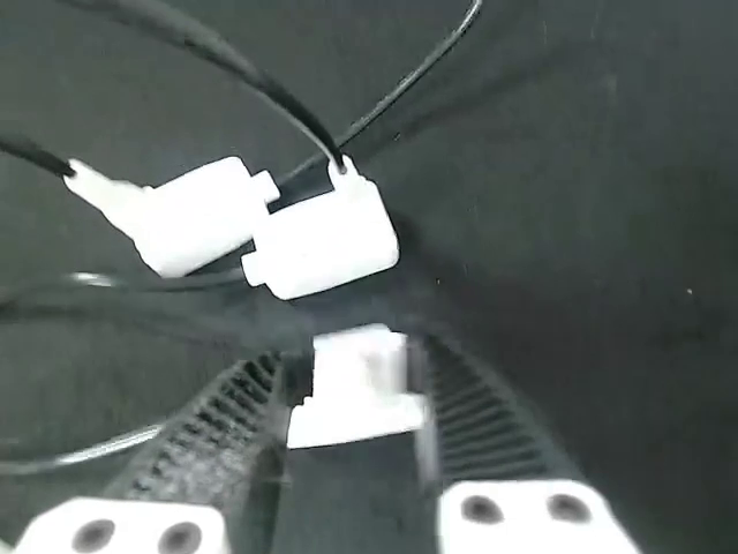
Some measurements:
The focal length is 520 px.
What's the camera's distance to the small white plug located at 354,398?
4.8 in.
So how far away from us is point 194,387 in this picture?
7.5 in.
Compute the depth of point 676,208 in camera coordinates.
7.4 in.
Find the distance between point 38,379 and the camera.
7.9 in.
distance camera point 535,119
8.1 in.
Tell me: point 60,45 or point 680,64, which is nearer the camera?
Point 680,64.
Depth reading at point 343,20?
9.2 in.
